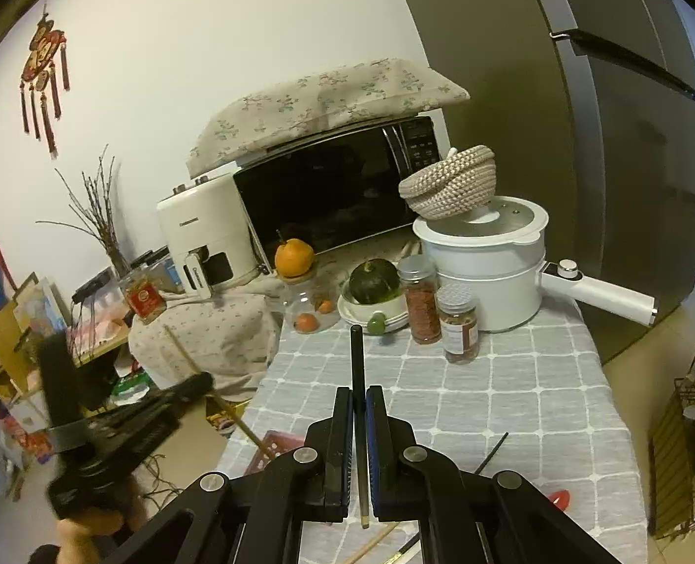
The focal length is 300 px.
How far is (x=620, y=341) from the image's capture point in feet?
1.91

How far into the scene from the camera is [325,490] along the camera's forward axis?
0.06m

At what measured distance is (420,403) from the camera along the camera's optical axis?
0.40 m

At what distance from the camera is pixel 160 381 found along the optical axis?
744mm

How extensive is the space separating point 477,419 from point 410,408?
9.8 cm

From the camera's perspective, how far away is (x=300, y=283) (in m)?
0.60

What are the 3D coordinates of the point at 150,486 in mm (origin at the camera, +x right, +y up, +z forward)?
(-671, -645, 672)

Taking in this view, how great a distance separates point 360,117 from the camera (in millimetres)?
551

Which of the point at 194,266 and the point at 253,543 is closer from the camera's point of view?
the point at 253,543

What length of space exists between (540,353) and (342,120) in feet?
1.83

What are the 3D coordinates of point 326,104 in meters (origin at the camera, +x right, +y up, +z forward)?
(-0.045, 0.359, 0.534)

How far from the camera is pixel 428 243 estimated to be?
45.3 cm

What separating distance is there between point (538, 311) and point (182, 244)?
0.79 m

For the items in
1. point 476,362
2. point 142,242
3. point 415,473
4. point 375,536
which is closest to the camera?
point 415,473

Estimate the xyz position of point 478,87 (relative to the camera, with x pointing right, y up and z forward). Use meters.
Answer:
(0.324, 0.516, 0.611)

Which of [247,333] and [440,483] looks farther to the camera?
[247,333]

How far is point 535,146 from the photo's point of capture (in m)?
0.51

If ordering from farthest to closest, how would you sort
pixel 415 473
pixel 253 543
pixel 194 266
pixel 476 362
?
pixel 194 266
pixel 476 362
pixel 415 473
pixel 253 543

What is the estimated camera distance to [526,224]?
40.4cm

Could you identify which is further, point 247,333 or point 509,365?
point 247,333

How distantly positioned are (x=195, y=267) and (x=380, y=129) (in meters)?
0.51

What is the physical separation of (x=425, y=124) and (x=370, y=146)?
0.439 feet

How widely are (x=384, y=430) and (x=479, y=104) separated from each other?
838 millimetres
